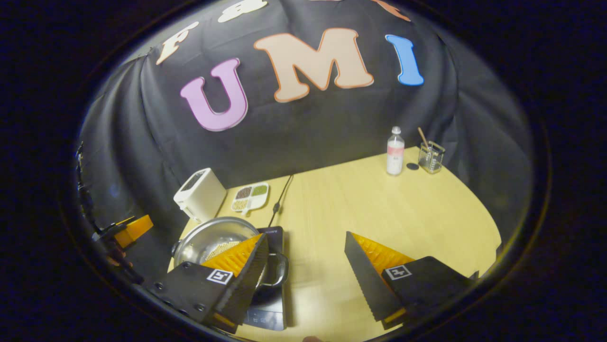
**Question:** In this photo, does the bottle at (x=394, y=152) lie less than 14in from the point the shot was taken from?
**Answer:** no

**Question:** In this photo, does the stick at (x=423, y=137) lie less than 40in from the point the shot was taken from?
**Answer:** yes

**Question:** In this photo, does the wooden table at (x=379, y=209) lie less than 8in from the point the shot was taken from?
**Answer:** no

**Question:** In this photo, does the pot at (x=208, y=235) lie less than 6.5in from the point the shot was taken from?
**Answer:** no

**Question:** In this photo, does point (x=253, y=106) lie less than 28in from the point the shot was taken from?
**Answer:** yes

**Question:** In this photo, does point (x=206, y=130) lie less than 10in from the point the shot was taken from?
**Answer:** no

